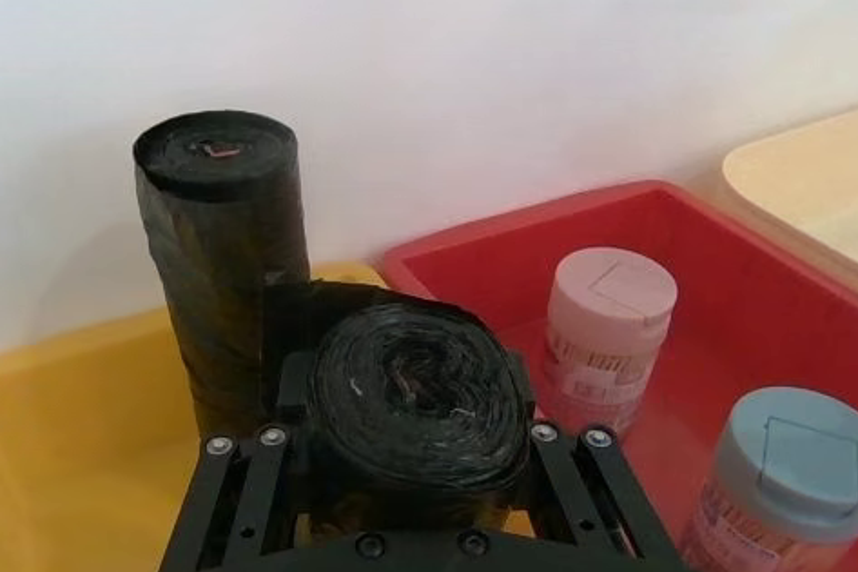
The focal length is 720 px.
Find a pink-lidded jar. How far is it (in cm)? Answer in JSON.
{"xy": [612, 296], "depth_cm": 29.8}
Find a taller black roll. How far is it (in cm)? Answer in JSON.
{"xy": [216, 175], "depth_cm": 19.6}
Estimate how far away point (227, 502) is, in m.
0.139
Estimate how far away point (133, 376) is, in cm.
30.2
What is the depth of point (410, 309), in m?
0.157
